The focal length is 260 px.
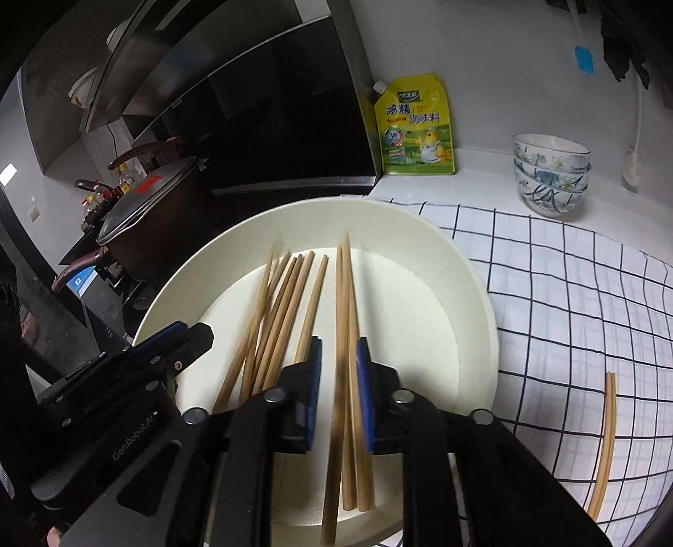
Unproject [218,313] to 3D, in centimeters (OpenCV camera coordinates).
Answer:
(-13.1, 2.9, 26.2)

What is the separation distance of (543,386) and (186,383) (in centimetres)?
32.1

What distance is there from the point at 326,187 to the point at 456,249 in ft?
1.15

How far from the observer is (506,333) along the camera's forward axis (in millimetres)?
187

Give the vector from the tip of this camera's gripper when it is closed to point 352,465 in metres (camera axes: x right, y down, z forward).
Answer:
(0.007, 0.070, -0.001)

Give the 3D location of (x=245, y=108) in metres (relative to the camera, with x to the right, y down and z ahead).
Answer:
(-0.177, -0.343, 0.388)

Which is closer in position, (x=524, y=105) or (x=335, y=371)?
(x=335, y=371)

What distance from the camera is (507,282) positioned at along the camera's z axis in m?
0.22

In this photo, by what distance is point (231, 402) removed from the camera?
0.18 m

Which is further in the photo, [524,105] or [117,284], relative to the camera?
[117,284]

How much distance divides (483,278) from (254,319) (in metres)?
0.23

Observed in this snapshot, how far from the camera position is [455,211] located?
285 mm

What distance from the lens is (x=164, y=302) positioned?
0.22 meters

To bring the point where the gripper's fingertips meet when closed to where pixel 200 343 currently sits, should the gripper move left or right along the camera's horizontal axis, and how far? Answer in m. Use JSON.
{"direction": "left", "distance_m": 0.082}

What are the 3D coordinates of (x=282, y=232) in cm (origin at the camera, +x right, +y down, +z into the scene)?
(-6.0, -6.0, 27.2)

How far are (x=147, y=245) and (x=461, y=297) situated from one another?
334 millimetres

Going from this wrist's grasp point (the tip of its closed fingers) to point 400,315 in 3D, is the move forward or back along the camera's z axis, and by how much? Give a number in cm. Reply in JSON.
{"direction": "forward", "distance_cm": 7.5}

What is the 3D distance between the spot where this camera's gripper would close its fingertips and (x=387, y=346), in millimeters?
71

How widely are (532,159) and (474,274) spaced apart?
22.1cm

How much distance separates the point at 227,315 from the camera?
0.26 m

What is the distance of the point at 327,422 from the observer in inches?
6.34

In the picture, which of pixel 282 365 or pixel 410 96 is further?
pixel 410 96

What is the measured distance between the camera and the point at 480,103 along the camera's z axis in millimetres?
282

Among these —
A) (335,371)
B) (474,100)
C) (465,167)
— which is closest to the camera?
(335,371)

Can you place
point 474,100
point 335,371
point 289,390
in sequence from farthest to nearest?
1. point 474,100
2. point 335,371
3. point 289,390

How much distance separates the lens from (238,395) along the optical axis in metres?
0.19

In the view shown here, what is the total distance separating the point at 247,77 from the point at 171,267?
1.167 ft
